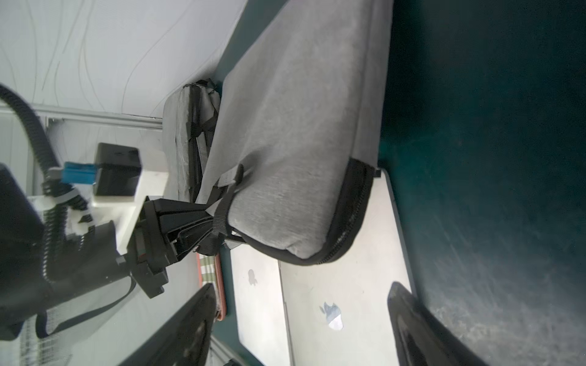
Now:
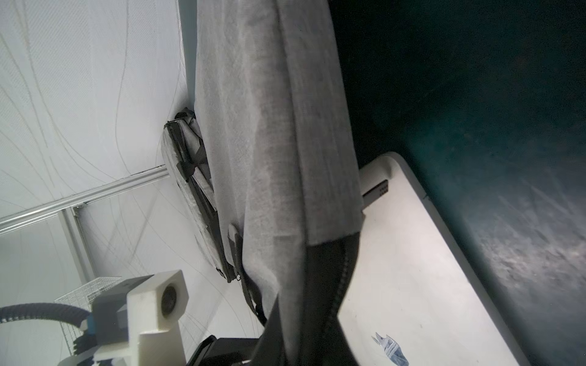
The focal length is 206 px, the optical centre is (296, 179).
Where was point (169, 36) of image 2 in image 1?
[225, 17]
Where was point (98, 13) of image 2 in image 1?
out of view
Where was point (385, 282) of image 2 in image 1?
[347, 258]
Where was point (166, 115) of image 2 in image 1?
[185, 78]
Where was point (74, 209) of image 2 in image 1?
[49, 120]
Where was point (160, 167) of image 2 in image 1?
[154, 119]
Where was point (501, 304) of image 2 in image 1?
[416, 275]
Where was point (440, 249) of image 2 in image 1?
[392, 234]
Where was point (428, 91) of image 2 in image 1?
[413, 139]
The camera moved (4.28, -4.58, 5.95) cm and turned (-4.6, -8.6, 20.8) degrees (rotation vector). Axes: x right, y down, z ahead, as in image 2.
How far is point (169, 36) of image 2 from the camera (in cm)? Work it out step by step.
In image 1: (225, 17)
Lens distortion: small, but non-square pixels can throw off triangulation
Estimated depth ≈ 41.2 cm
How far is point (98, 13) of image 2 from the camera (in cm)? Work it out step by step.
In image 1: out of view, so can't triangulate
Estimated depth ≈ 32.3 cm
